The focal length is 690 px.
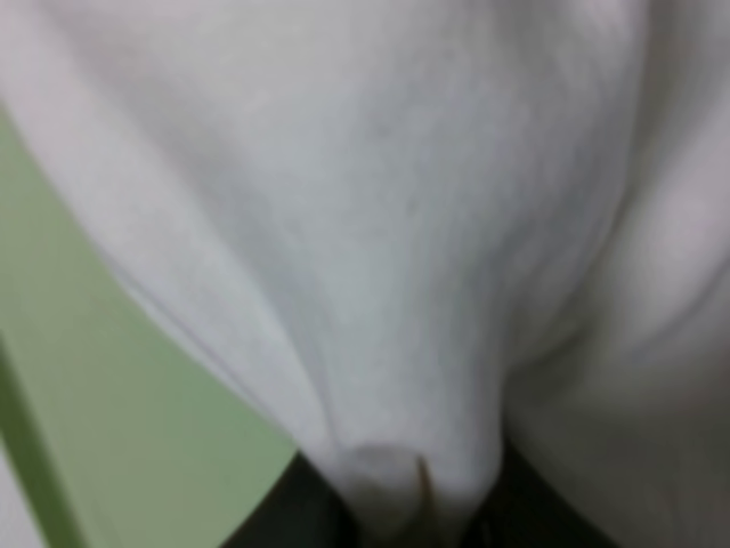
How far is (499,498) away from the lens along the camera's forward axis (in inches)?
3.48

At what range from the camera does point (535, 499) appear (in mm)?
88

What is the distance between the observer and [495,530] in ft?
0.27
